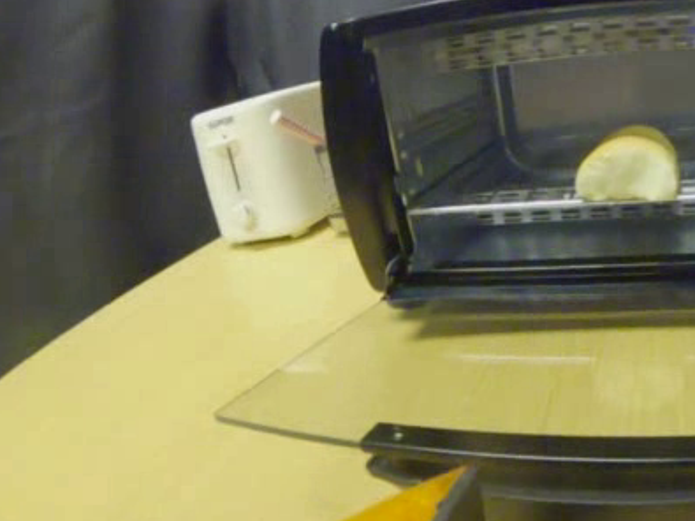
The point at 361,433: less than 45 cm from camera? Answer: yes
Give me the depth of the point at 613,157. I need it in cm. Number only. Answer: 25.8
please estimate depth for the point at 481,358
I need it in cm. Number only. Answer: 29.7
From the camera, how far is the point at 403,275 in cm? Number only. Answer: 34.7
